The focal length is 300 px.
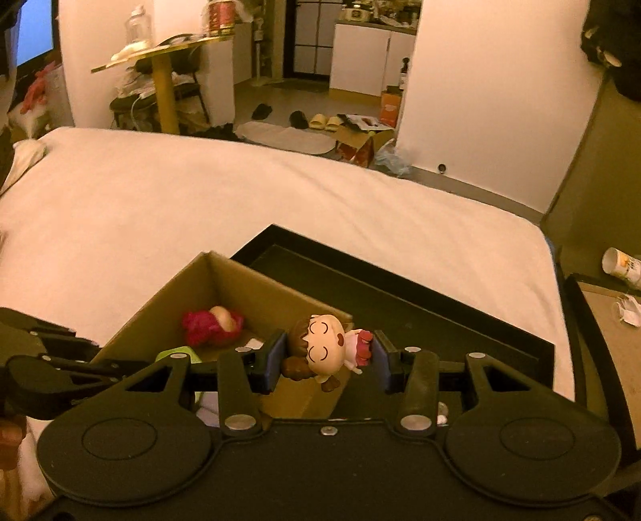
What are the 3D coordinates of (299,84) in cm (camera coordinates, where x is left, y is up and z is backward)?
(31.0, 188.3, -272.4)

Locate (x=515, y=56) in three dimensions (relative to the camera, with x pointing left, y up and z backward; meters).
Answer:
(-0.833, 0.925, -0.893)

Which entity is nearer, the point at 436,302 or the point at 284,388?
the point at 284,388

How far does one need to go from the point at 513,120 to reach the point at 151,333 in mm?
1558

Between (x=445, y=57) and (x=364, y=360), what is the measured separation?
143.2 centimetres

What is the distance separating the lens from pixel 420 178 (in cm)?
141.9

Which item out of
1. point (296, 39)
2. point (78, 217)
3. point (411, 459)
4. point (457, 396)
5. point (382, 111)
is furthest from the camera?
point (296, 39)

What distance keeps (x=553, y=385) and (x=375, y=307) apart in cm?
25.6

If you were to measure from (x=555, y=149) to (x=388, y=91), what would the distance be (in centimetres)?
123.1

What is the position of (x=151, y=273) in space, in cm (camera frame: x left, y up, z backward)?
(24.5, -1.3, -36.0)

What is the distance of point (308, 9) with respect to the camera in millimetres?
2279

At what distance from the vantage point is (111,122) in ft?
4.158

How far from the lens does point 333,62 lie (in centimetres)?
223.3

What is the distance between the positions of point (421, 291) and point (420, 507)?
12.92 inches

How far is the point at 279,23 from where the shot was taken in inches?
93.63

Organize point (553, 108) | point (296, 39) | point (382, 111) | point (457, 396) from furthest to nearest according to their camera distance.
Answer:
point (296, 39), point (382, 111), point (553, 108), point (457, 396)

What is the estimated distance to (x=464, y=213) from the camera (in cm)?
50.8

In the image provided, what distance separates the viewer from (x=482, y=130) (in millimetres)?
1212

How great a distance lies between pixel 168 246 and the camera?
15.75 inches

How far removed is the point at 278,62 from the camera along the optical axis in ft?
8.875

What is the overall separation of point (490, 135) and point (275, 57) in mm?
2571

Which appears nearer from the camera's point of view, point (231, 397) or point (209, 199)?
point (231, 397)

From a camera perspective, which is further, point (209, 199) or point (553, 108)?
point (553, 108)
